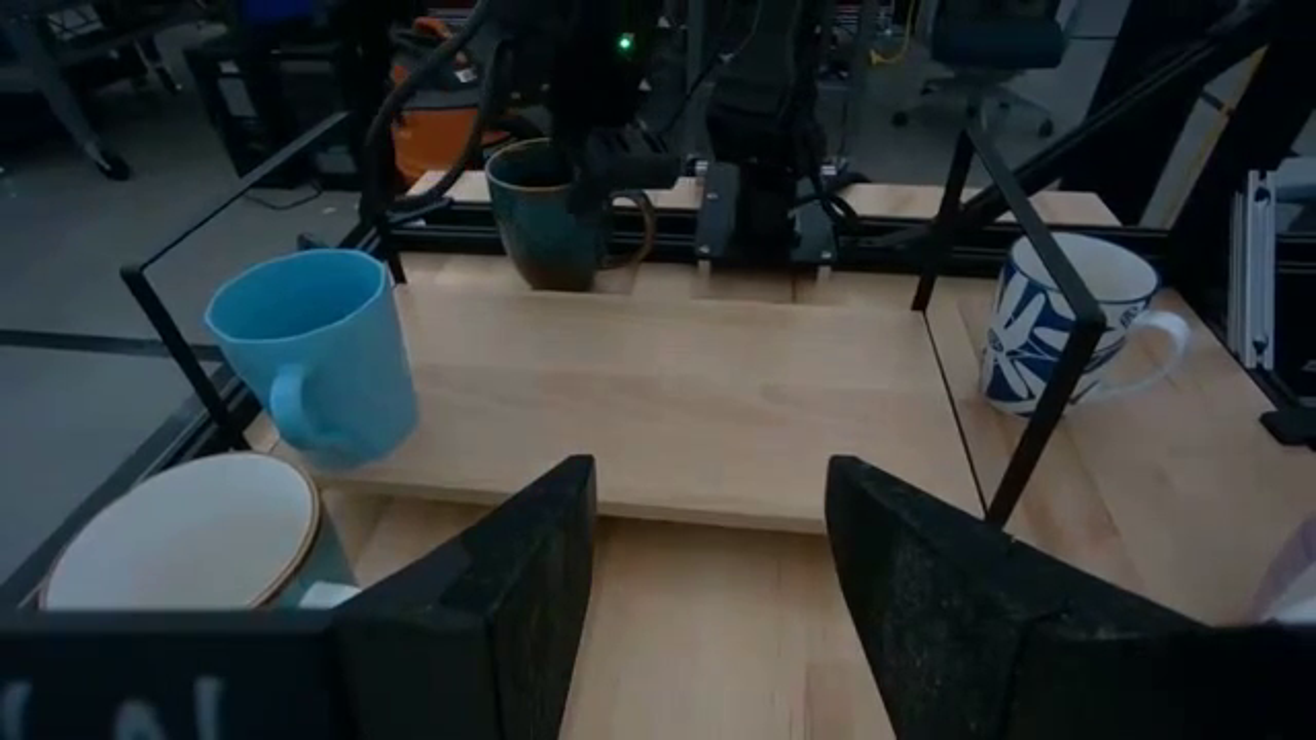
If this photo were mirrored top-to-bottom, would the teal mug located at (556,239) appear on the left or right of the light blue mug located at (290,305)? right
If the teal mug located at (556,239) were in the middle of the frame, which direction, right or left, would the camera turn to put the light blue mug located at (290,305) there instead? left
